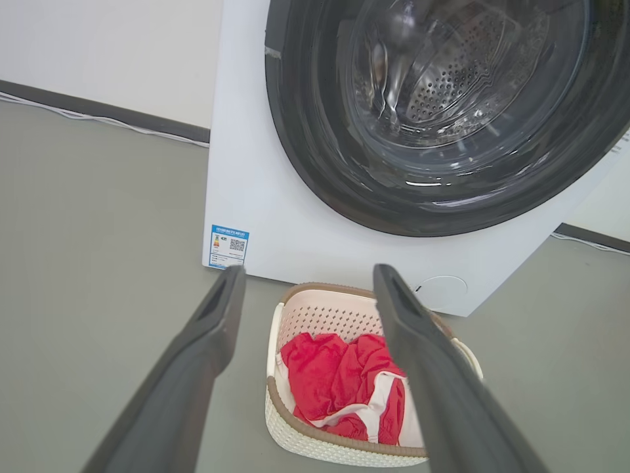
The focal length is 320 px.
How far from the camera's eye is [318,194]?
1.718 feet

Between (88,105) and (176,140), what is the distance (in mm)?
319

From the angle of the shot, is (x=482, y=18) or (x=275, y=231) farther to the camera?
(x=275, y=231)

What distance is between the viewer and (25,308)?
530 millimetres

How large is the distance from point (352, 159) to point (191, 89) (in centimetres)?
80.1

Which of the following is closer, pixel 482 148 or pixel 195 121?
pixel 482 148

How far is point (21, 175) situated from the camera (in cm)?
76.5

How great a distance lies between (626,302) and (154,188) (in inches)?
64.29

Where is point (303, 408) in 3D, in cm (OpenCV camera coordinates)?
(-1.9, 27.9, 50.7)

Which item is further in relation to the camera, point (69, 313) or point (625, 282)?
point (625, 282)

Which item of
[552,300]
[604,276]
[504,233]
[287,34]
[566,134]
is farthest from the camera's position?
[604,276]

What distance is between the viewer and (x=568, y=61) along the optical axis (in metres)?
0.425

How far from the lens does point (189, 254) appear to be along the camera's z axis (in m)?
0.730

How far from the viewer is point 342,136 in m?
0.488

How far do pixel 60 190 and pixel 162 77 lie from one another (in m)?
0.493

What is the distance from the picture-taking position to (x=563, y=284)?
3.536 feet

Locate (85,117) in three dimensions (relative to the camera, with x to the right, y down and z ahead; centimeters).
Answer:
(-74.8, -38.7, 103.9)

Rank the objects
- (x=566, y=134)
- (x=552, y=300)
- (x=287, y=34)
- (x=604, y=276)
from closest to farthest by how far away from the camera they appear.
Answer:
(x=287, y=34), (x=566, y=134), (x=552, y=300), (x=604, y=276)

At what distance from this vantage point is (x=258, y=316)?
64.6 centimetres

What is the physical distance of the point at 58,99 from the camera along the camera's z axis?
3.467 ft

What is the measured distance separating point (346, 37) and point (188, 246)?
54.6 centimetres

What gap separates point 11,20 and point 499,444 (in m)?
1.445

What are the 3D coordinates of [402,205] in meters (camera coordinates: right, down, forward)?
(0.145, -0.052, 0.540)
